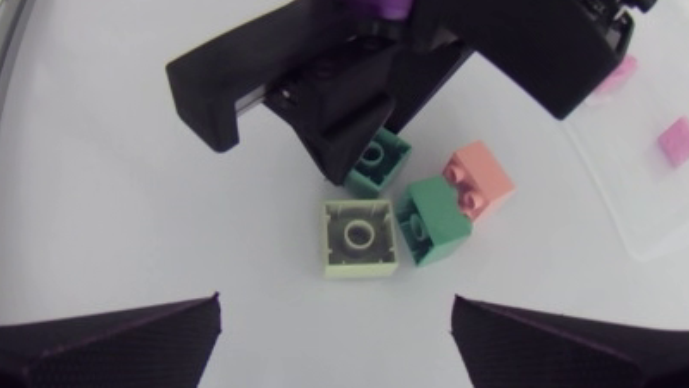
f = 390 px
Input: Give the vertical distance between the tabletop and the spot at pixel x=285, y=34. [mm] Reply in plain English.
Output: The spot at pixel x=285, y=34 is 112mm above the tabletop.
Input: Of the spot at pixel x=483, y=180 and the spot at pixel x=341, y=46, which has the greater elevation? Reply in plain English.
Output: Of the spot at pixel x=483, y=180 and the spot at pixel x=341, y=46, the spot at pixel x=341, y=46 is higher.
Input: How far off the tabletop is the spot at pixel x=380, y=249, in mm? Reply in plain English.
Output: Measured up from the tabletop, the spot at pixel x=380, y=249 is at 16mm.
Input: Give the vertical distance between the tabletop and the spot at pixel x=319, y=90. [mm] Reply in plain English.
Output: Measured up from the tabletop, the spot at pixel x=319, y=90 is at 102mm.
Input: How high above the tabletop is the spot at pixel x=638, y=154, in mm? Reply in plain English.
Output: The spot at pixel x=638, y=154 is 0mm above the tabletop.
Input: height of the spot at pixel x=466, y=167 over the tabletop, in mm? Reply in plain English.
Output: Measured up from the tabletop, the spot at pixel x=466, y=167 is at 29mm.
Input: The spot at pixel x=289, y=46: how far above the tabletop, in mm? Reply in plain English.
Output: Relative to the tabletop, the height of the spot at pixel x=289, y=46 is 112mm.
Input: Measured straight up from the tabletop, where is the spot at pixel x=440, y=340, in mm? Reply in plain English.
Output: Relative to the tabletop, the height of the spot at pixel x=440, y=340 is 0mm.
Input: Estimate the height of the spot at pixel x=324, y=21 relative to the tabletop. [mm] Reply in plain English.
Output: The spot at pixel x=324, y=21 is 111mm above the tabletop.
